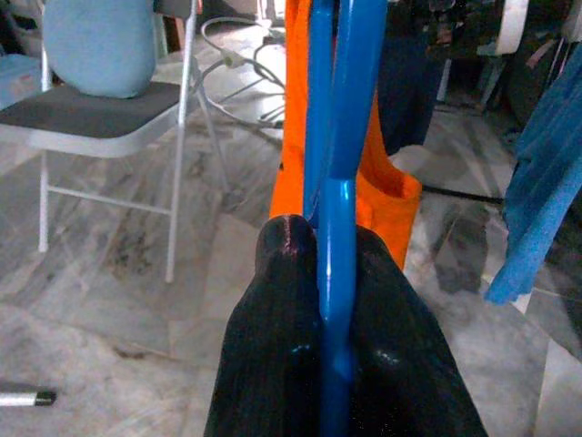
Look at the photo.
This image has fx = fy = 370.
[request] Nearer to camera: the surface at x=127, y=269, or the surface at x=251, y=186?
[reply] Closer: the surface at x=127, y=269
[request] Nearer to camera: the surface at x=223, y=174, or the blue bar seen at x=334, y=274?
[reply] Closer: the blue bar seen at x=334, y=274
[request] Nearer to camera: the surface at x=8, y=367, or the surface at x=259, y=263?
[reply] Closer: the surface at x=259, y=263
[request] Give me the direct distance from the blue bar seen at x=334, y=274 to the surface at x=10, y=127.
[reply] Around 0.989 m, point to point.
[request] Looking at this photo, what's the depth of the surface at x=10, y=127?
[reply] Depth: 0.800 m.
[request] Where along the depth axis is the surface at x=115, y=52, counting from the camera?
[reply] The surface at x=115, y=52 sits about 0.867 m away.
